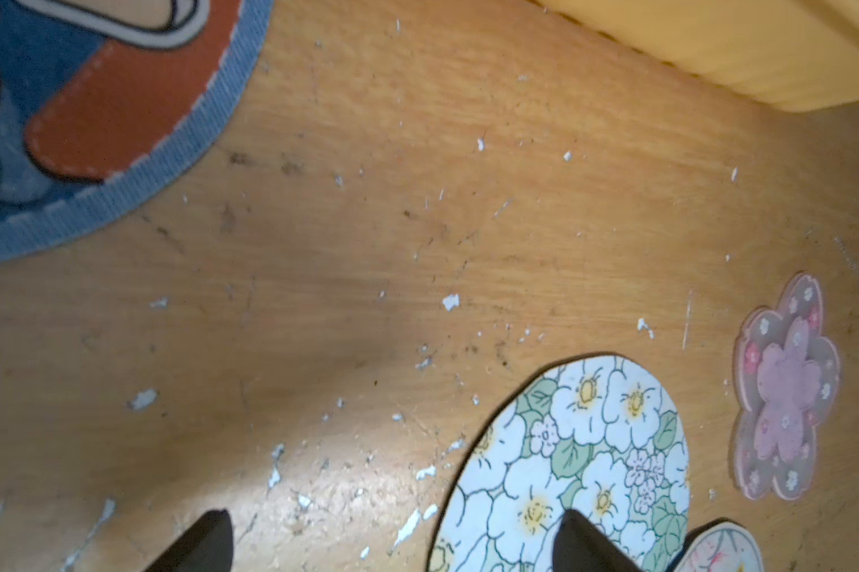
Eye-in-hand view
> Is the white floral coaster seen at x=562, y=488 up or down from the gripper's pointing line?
Down.
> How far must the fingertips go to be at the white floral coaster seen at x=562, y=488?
125 mm.
